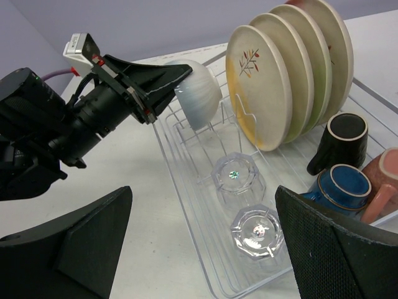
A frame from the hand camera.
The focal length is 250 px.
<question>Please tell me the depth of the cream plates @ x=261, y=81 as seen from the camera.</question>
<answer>38.1 cm</answer>
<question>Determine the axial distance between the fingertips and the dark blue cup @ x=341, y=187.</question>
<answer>7.5 cm</answer>
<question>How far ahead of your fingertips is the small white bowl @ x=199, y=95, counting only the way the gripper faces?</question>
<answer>20.6 cm</answer>
